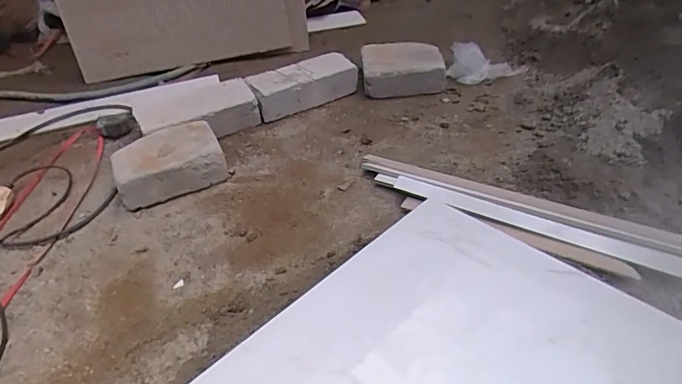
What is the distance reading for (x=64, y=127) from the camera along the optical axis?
1.17 m

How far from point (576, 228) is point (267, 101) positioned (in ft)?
2.36

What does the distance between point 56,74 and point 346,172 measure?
3.512 feet

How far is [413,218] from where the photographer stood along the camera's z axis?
75.2 cm

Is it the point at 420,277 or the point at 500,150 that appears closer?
the point at 420,277

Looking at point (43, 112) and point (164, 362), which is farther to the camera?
point (43, 112)

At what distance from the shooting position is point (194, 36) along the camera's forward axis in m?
1.42

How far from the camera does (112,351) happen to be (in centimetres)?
67.0

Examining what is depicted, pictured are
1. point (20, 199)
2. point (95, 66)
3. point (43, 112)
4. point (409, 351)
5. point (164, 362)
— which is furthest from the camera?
point (95, 66)

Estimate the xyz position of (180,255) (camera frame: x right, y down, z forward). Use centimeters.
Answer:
(-27.9, 11.1, 81.4)

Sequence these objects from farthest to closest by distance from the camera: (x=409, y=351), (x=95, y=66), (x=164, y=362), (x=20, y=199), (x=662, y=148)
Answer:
(x=95, y=66), (x=20, y=199), (x=662, y=148), (x=164, y=362), (x=409, y=351)

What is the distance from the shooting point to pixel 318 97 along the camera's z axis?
1183 mm

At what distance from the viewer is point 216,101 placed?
1.14 meters

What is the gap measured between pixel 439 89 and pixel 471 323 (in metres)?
0.80

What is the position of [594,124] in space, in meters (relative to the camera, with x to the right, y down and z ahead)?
(0.534, -0.142, 0.986)

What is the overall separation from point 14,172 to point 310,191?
2.289ft

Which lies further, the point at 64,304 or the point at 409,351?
the point at 64,304

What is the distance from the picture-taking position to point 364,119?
1137 mm

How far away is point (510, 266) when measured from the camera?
65.9cm

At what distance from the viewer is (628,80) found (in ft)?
3.47

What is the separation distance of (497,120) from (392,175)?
0.38 m

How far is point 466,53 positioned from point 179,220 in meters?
0.88

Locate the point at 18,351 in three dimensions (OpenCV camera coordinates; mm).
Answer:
(-469, 232, 679)
